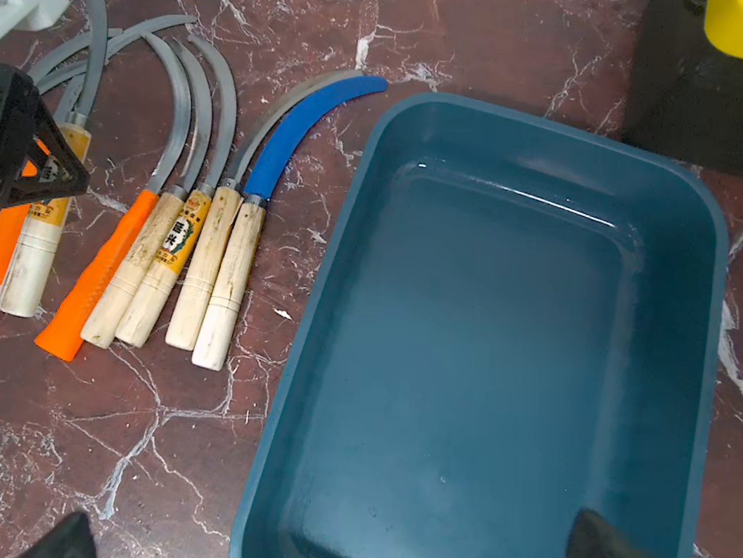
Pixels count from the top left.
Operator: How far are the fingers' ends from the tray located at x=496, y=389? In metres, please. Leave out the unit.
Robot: 0.30
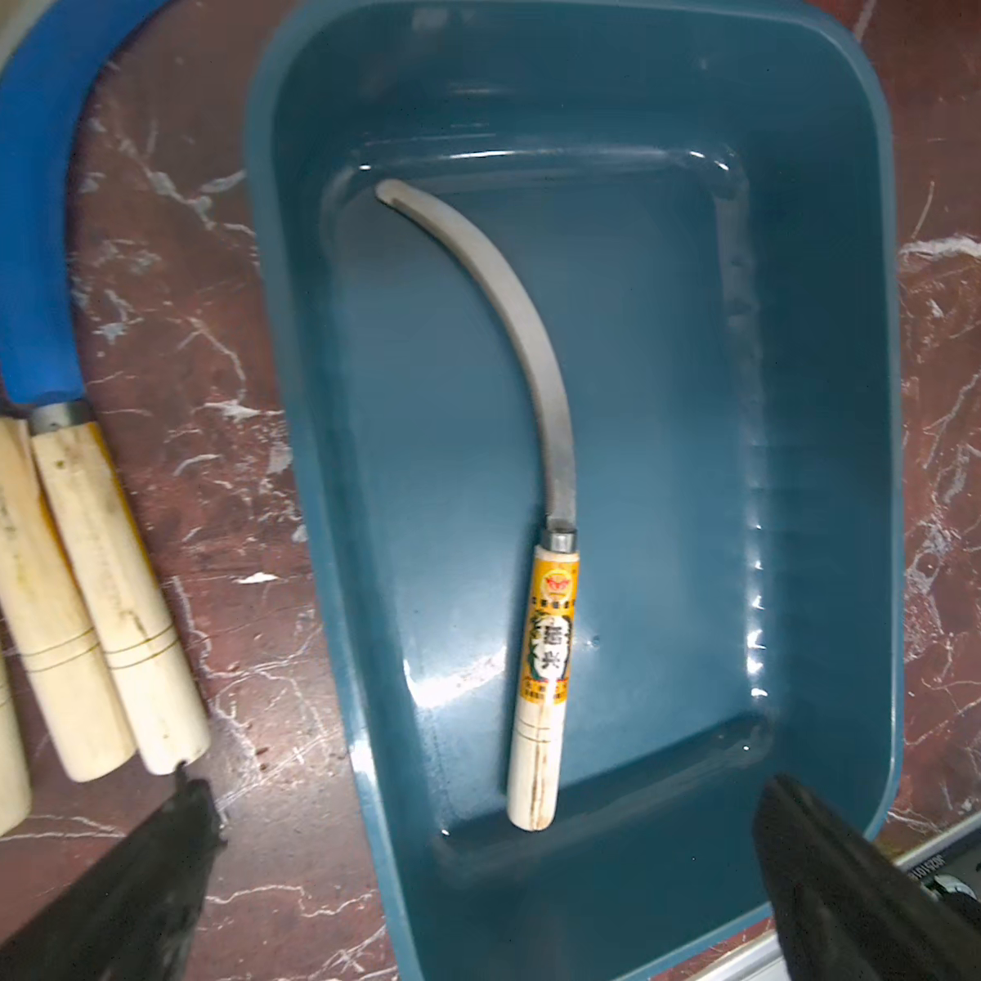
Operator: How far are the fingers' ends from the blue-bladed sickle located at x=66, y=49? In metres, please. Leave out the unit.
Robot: 0.27
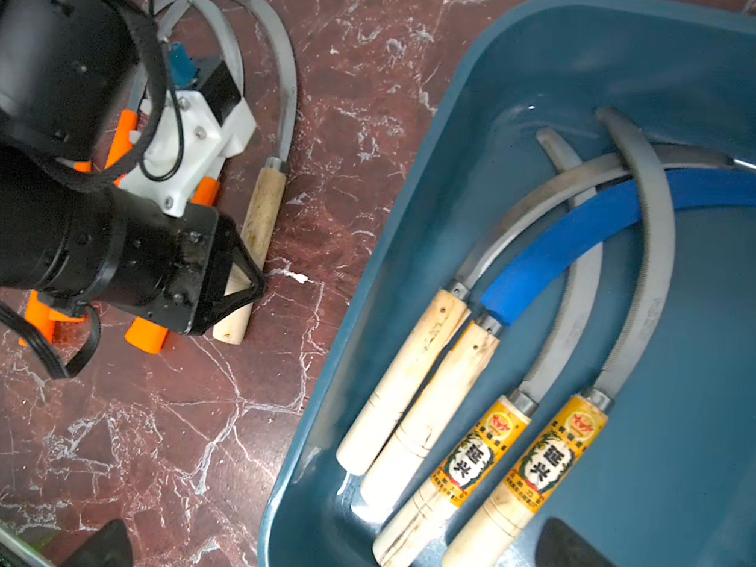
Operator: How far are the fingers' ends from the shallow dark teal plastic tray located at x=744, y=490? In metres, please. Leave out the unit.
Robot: 0.26
